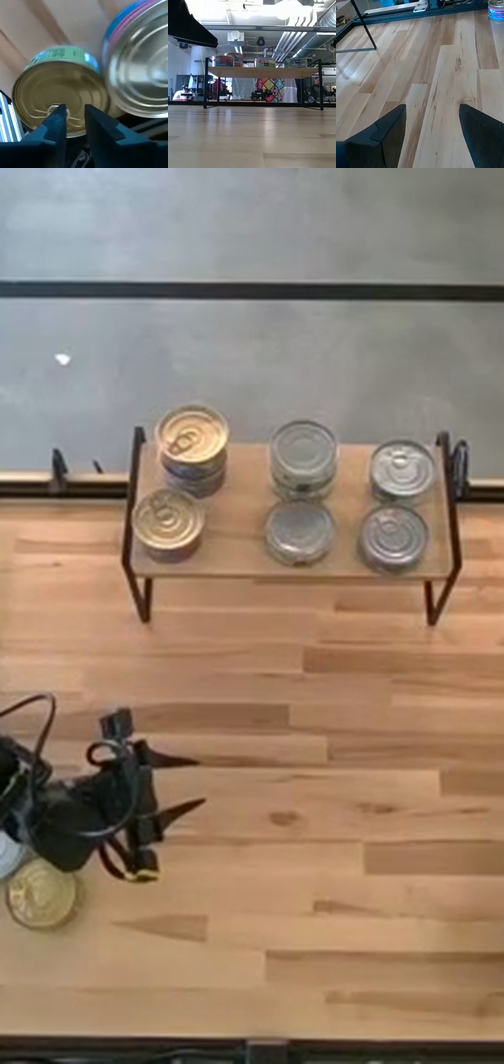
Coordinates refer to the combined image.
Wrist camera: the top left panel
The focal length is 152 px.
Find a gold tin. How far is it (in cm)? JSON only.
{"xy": [60, 95], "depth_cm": 12.8}
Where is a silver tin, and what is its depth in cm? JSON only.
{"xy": [161, 65], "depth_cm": 9.9}
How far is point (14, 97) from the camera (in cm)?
12.9
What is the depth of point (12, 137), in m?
0.148
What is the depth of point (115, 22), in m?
0.115
